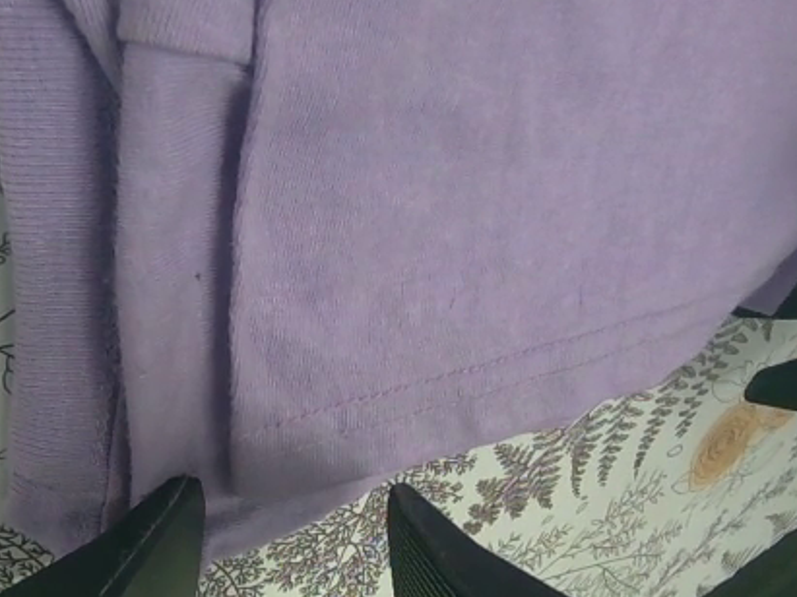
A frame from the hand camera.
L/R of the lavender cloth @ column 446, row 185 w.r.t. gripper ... Right.
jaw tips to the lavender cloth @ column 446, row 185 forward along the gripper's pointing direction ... 3.3 centimetres.
